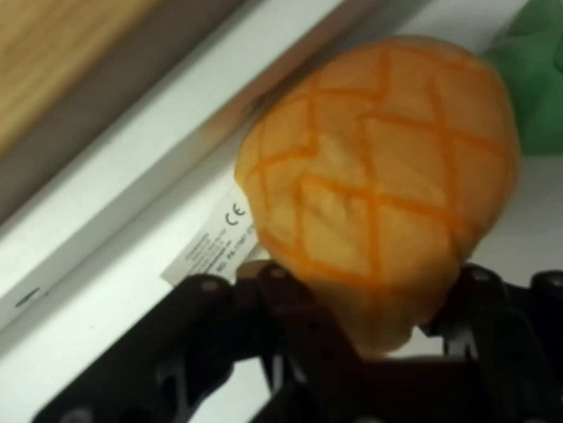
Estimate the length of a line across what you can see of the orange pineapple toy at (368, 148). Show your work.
Real size ≈ 6.3 cm
Edge pixels: (305, 78), (468, 257)
Apparent size = √((468 - 305)² + (257 - 78)²) = 242 px
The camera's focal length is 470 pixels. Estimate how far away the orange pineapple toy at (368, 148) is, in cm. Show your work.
Distance = focal length · real size / apparent size = 470 · 6.3 / 242 = 12.2 cm
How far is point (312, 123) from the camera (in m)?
0.123
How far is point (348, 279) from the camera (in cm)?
11.4
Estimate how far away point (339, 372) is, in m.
0.083
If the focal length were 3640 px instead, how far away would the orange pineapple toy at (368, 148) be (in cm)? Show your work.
Distance = focal length · real size / apparent size = 3640 · 6.3 / 242 = 94.8 cm
